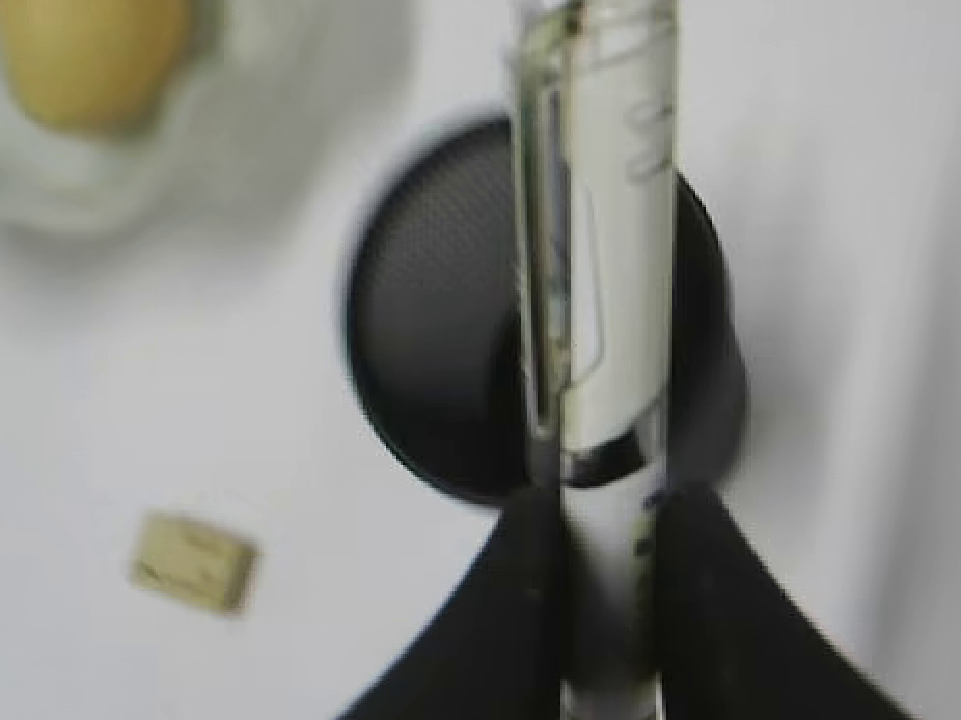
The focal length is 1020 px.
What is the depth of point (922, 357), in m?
0.279
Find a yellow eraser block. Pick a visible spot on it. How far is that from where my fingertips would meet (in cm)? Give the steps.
Where the fingertips would meet: at (617, 565), depth ~ 12.1 cm
Yellow eraser block: at (187, 561), depth ~ 30.5 cm
Forward = object depth - fingertip depth = 30.5 - 12.1 = 18.4 cm
Right of the fingertips ~ -13.0 cm
Down from the fingertips ~ 3.7 cm
Straight-line distance = sqrt(forward**2 + right**2 + down**2) = sqrt(18.4**2 + (-13.0)**2 + 3.7**2) = 22.8 cm
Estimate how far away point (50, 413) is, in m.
0.327
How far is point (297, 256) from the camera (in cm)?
32.1
